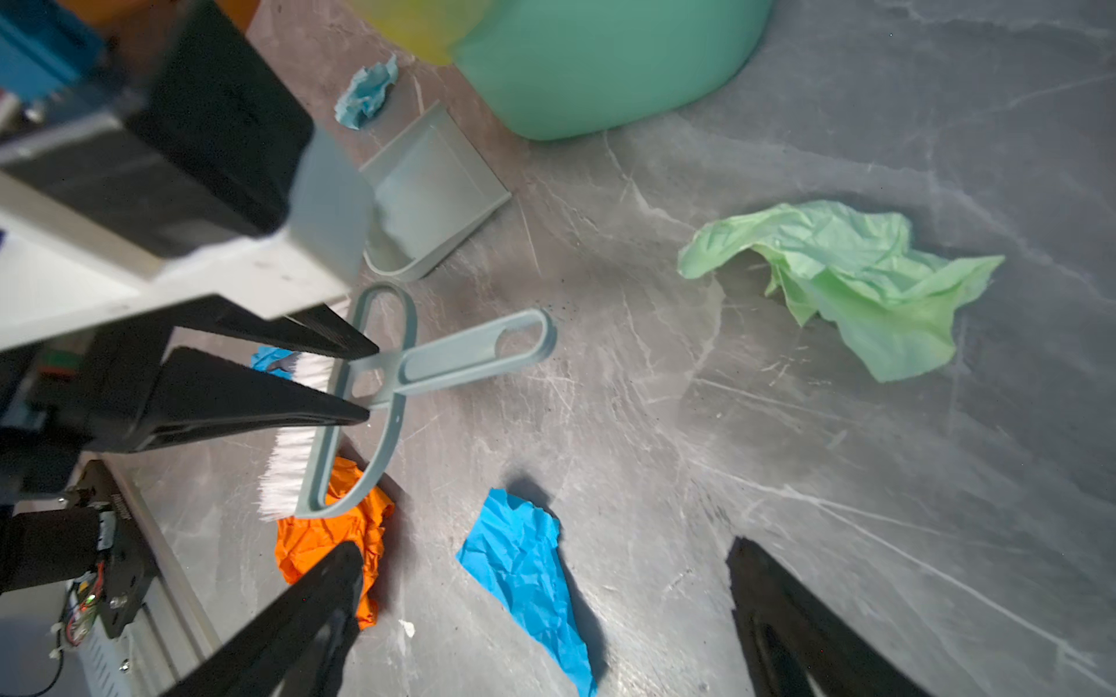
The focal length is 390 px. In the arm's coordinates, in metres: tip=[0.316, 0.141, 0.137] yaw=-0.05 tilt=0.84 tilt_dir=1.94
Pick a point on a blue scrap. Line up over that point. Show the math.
Blue scrap: pixel (358, 105)
Where the gripper would land: (640, 505)
Error right in the picture ≈ -0.237 m
Error up in the picture ≈ 0.326 m
Picture right, in the arm's axes = (cos(yaw), sin(yaw)) = (cos(-0.05), sin(-0.05)) = (0.999, -0.050)
Picture up, in the arm's axes = (-sin(yaw), cos(yaw)) = (0.050, 0.999)
Move = error right * picture right + error up * picture up = -0.237 * (0.999, -0.050) + 0.326 * (0.050, 0.999) = (-0.220, 0.338) m
Target = tip + move = (0.316, 0.141) + (-0.220, 0.338) = (0.096, 0.479) m
Length of the move = sqrt((-0.220)^2 + 0.338^2) = 0.403 m
Lined up before the move (within 0.02 m)? 0.403 >= 0.02, so no
